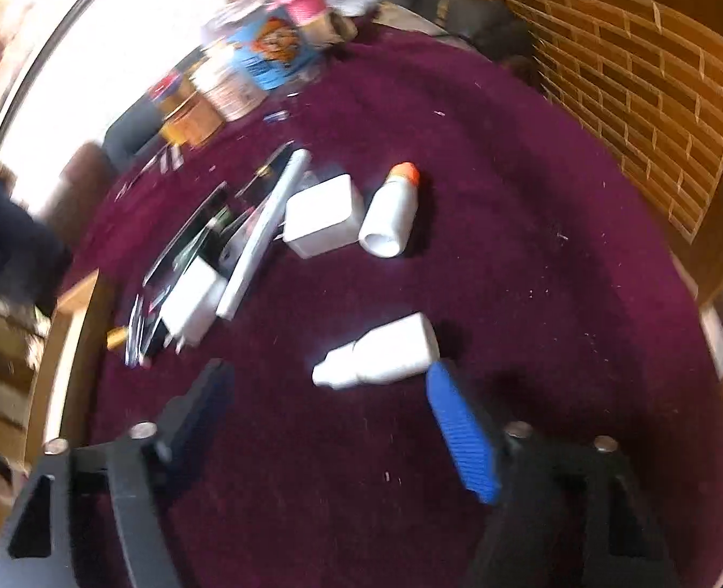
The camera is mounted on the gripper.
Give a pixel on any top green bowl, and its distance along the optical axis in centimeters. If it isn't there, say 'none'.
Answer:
none
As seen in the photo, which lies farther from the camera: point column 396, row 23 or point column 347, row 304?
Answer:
Point column 396, row 23, it's more distant.
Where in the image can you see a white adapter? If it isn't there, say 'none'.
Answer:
column 322, row 216
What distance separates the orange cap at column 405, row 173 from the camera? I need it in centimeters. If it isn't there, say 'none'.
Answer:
Approximately 20.5 centimetres.
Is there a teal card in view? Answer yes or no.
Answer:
No
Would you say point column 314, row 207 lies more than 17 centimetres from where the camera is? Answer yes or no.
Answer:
Yes
